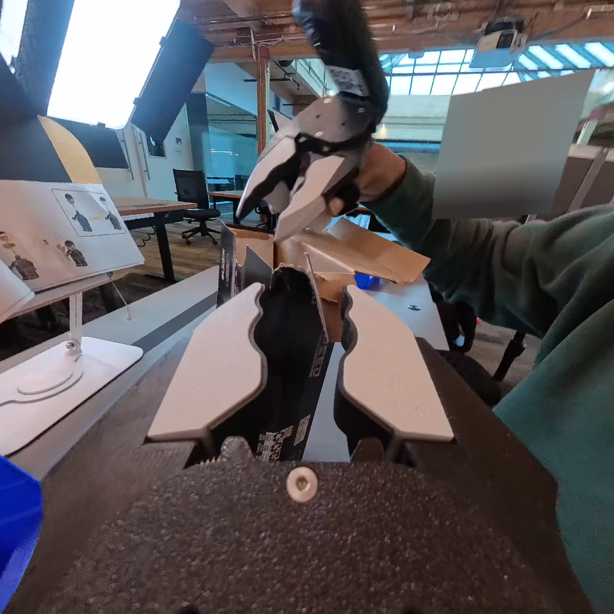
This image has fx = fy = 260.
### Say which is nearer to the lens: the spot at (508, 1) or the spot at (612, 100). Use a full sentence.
Comparing the spot at (508, 1) and the spot at (612, 100), the smaller distance from the camera belongs to the spot at (508, 1).

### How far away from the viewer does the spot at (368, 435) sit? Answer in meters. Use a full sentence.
From the lens, the spot at (368, 435) is about 0.068 meters away.

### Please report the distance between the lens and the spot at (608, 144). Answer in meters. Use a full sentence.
In this image, the depth of the spot at (608, 144) is roughly 4.660 meters.

